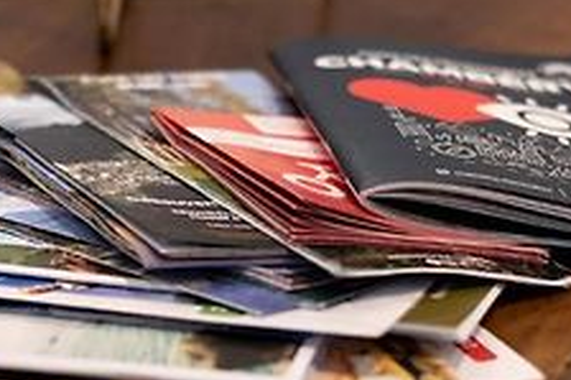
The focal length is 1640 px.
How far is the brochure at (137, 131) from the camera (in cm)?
82.0
